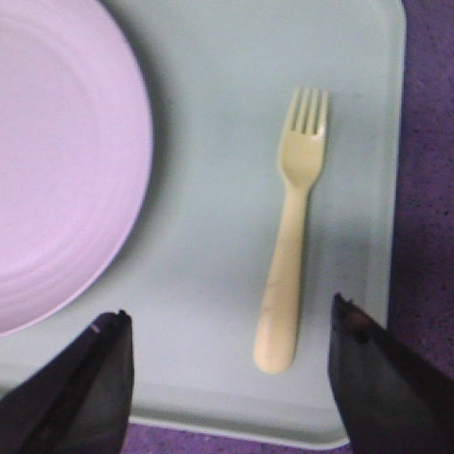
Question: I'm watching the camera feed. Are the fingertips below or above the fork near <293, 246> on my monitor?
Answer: In the shot, the fingertips are below the fork near <293, 246>.

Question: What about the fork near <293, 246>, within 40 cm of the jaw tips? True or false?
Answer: true

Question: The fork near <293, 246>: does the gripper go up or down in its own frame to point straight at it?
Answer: You'd move down.

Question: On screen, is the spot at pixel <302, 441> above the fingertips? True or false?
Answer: False.

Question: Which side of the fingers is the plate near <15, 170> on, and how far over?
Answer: 12.9 cm left, approximately.

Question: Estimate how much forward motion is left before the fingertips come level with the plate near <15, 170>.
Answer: 17.9 cm forward.

